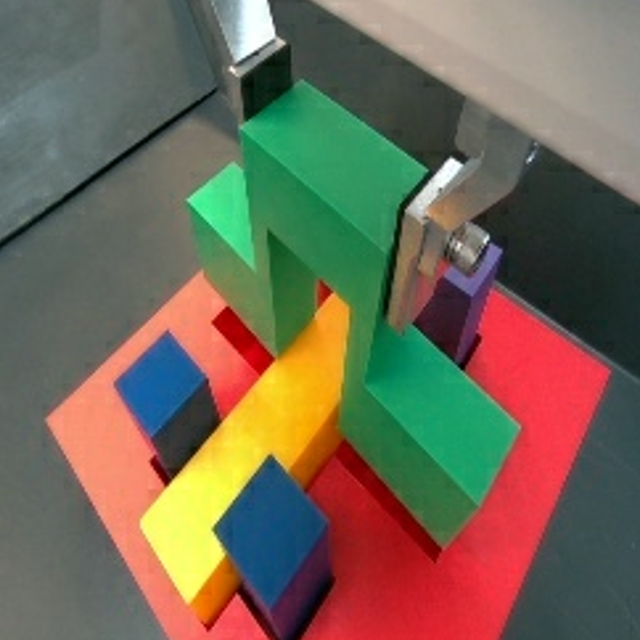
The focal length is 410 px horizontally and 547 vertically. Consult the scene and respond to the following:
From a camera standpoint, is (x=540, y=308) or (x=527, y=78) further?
(x=540, y=308)

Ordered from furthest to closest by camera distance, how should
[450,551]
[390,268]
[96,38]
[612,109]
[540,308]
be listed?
[96,38]
[540,308]
[450,551]
[390,268]
[612,109]

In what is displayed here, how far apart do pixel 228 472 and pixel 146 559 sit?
55mm

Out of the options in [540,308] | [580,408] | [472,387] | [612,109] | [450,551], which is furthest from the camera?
[540,308]

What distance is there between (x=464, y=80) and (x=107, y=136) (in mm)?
447

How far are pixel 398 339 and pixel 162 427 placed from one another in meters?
0.100

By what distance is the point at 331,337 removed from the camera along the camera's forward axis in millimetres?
218

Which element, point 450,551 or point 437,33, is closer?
point 437,33

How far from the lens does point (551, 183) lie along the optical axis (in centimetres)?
28.2

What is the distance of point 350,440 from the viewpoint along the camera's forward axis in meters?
0.197

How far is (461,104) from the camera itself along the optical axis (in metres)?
0.311

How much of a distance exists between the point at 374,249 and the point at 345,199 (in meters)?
0.016

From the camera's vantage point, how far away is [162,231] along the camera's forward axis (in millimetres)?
380

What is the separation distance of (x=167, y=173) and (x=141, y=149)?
0.168 ft

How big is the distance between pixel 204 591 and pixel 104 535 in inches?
4.82

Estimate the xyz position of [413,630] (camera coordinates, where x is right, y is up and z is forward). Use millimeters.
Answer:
(40, -101, 178)

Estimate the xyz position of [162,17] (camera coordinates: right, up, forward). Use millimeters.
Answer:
(-179, 259, 461)

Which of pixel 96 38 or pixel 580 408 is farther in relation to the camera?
pixel 96 38

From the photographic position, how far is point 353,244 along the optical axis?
12.5cm

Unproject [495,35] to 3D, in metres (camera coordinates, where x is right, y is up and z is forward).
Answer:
(0.027, 0.033, 0.065)

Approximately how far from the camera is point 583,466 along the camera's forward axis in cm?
26.5

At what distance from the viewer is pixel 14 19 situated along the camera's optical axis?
0.389m

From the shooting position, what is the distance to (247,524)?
0.480 feet
